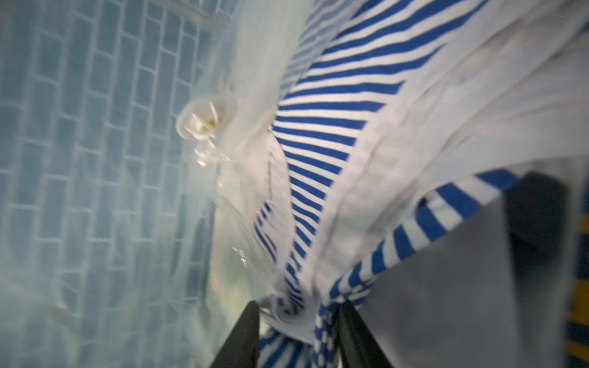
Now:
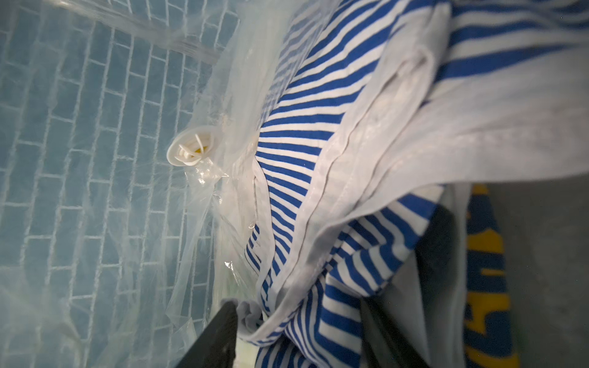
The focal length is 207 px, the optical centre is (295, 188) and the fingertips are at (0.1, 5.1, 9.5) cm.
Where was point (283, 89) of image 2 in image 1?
[315, 55]
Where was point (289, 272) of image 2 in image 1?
[319, 255]
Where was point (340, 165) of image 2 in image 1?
[392, 140]
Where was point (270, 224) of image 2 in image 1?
[289, 204]
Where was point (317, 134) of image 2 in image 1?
[361, 105]
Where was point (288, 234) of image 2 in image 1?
[314, 215]
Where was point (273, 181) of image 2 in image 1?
[296, 158]
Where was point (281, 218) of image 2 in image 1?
[304, 198]
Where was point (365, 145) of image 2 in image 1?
[439, 111]
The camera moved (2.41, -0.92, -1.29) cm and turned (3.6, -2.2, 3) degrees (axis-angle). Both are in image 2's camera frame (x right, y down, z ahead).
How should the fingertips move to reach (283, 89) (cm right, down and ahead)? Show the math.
In image 1: (315, 55)
Lens distortion: small
With the camera's turn undone = (315, 55) rotated by (-3.6, 2.2, -3) degrees = (316, 71)
Disparity in x = 316 − 283 = 33 px
Pixels from centre = 316 − 295 = 21 px
Depth = (focal length × move right − pixels from centre × move ahead) ÷ disparity = (207 × 2.41 − 21 × (-1.29)) ÷ 33 = (498.87 − (-27.09)) ÷ 33 = 525.96 ÷ 33 = 15.9 cm
Right of the camera ≈ -0.9 cm
Down from the camera ≈ -7.2 cm
From the fingertips = (right, down, depth) − fingertips = (-0.9, -7.2, 15.9) − (0.1, 5.1, 9.5) = (-1.0, -12.3, 6.4) cm
Is that point where the fingertips would close? no
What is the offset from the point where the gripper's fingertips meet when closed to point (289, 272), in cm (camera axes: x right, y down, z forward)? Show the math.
In image 1: (319, 255)
Lens distortion: small
With the camera's turn undone = (319, 255) rotated by (-3.6, 2.2, -3) degrees = (332, 268)
Disparity in x = 332 − 289 = 43 px
Pixels from centre = 332 − 295 = 37 px
Depth = (focal length × move right − pixels from centre × move ahead) ÷ disparity = (207 × 2.41 − 37 × (-1.29)) ÷ 43 = (498.87 − (-47.73)) ÷ 43 = 546.6 ÷ 43 = 12.7 cm
Right of the camera ≈ -0.4 cm
Down from the camera ≈ 4.8 cm
From the fingertips = (right, down, depth) − fingertips = (-0.4, 4.8, 12.7) − (0.1, 5.1, 9.5) = (-0.5, -0.3, 3.2) cm
Is that point where the fingertips would close? no
